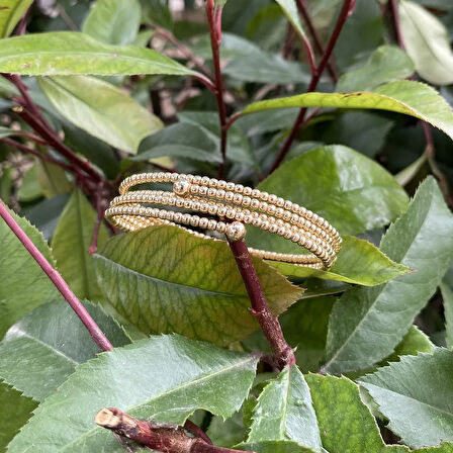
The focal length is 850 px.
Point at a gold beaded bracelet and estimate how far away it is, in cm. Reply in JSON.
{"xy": [227, 210], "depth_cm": 22.3}
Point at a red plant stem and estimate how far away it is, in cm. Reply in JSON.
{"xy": [262, 306], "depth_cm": 22.2}
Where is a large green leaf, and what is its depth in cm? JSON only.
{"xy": [184, 284], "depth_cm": 23.9}
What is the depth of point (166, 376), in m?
0.219
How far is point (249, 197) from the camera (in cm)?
23.1
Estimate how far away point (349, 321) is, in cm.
25.4
